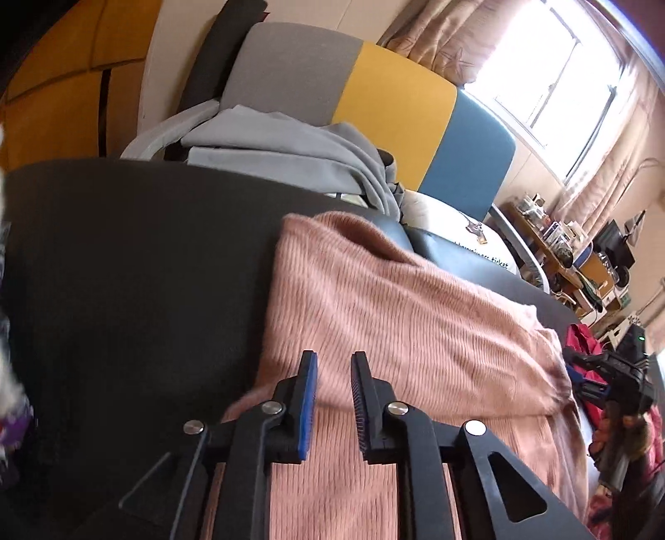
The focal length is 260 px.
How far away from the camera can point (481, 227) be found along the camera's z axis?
2.563ft

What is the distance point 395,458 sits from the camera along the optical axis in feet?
0.217

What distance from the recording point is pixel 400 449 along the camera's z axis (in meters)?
0.065

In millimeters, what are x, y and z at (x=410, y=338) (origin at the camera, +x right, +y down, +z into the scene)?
(62, 40, 196)

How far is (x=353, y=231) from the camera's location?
246 mm

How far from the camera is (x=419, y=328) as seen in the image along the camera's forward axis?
20.3cm

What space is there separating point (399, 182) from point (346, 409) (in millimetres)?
817

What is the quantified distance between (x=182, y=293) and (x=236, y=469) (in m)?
0.176

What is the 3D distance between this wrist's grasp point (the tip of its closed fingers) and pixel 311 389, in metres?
0.037

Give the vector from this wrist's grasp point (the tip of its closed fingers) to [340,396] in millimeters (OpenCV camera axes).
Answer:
(5, 33, 21)

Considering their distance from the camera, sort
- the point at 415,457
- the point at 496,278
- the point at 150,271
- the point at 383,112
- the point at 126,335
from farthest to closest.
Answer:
1. the point at 383,112
2. the point at 496,278
3. the point at 150,271
4. the point at 126,335
5. the point at 415,457

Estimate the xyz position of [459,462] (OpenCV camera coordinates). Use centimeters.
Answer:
(4.2, 5.7, 6.1)

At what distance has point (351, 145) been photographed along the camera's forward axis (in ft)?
2.089

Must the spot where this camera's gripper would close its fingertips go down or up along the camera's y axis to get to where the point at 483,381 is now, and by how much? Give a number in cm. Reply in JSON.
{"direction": "down", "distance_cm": 4.6}

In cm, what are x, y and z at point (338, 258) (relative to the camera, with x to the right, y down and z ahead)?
(0.6, -2.6, 22.2)

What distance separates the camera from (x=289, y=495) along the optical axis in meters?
0.109

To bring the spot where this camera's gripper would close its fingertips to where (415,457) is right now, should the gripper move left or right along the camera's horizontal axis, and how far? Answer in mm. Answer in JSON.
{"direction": "right", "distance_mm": 23}

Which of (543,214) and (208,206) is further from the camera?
(543,214)

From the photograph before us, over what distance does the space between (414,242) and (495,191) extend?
2.808 feet

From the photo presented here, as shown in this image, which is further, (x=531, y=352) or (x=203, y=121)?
(x=203, y=121)

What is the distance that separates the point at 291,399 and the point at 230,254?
18.6 centimetres

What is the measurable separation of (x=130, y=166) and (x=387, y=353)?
17.07 inches

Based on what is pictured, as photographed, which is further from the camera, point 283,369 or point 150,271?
point 150,271

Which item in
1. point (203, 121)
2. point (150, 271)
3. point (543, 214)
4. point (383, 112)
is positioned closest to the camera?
point (150, 271)

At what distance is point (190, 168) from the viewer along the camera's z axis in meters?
0.310

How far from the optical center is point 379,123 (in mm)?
714
